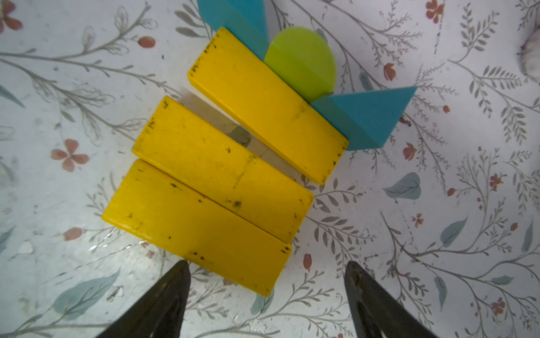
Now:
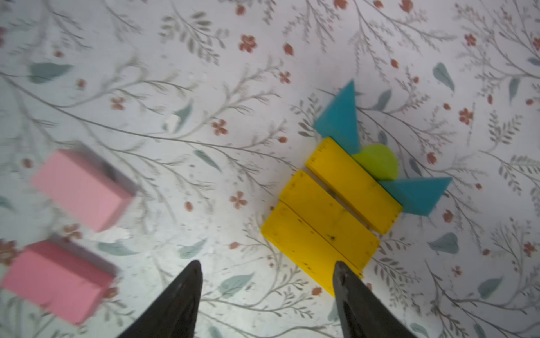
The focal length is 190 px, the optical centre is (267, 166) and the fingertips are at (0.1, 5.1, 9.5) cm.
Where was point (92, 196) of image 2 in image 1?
out of view
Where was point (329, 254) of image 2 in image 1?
[236, 230]
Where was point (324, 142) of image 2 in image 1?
[215, 38]
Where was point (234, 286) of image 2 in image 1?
[84, 297]
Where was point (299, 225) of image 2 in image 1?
[173, 193]
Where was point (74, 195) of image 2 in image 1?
out of view
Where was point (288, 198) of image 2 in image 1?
[145, 148]
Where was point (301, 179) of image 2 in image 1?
[165, 112]
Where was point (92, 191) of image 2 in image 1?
out of view
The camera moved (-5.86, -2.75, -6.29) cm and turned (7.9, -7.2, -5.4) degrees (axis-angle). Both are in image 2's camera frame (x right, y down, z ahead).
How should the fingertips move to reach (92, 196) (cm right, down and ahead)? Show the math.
Match in image 1: out of view, so can't triangulate
Estimated depth ≈ 14.1 cm
Right of the camera ≈ -13.1 cm
Down from the camera ≈ 2.1 cm
Offset = (right, down, depth) - fingertips = (-13.1, 2.1, 14.1) - (0.1, 5.1, 9.5) = (-13.2, -3.0, 4.6) cm
If I closed now, would that point be between the fingertips? no
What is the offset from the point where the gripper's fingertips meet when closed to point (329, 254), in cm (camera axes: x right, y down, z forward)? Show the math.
Match in image 1: (236, 230)
Lens distortion: small
With the camera's turn undone = (236, 230) rotated by (-7.9, 7.2, 5.4) degrees = (252, 257)
Disparity in x = 252 - 329 = -77 px
Pixels from centre = 252 - 267 = -15 px
Depth = (focal length × move right - pixels from centre × move ahead) / disparity = (190 × (-5.86) - (-15) × (-6.29)) / (-77) = (-1113.4 - 94.35) / (-77) = -1207.75 / (-77) = 15.7 cm
Right of the camera ≈ 5.1 cm
Down from the camera ≈ 6.7 cm
Offset = (right, down, depth) - fingertips = (5.1, 6.7, 15.7) - (0.1, 5.1, 9.5) = (5.0, 1.6, 6.2) cm
If I closed now, would that point be between the fingertips? no
